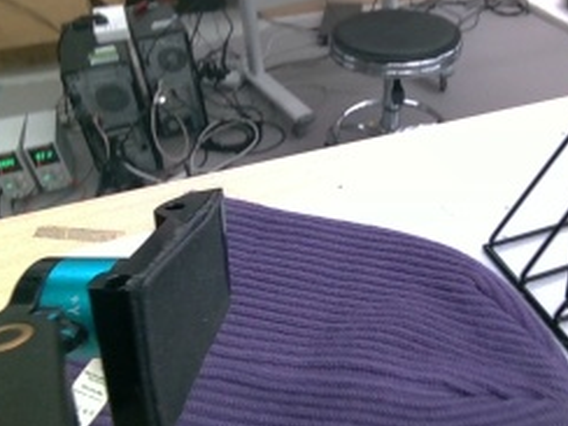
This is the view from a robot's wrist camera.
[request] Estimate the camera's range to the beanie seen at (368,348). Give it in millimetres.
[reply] 239 mm
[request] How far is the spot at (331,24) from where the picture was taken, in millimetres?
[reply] 2320 mm
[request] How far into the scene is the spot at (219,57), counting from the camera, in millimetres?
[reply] 2077 mm
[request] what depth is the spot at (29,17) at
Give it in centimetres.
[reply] 213.9 cm
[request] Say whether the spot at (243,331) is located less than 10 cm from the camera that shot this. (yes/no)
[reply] No
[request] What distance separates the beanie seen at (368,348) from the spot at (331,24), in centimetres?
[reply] 229.2 cm
